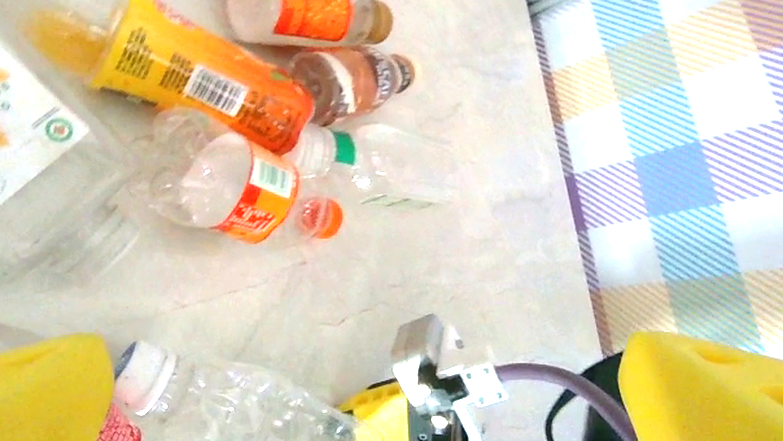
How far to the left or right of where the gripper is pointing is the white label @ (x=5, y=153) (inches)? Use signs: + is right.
-6.0
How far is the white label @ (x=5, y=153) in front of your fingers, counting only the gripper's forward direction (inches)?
5.1
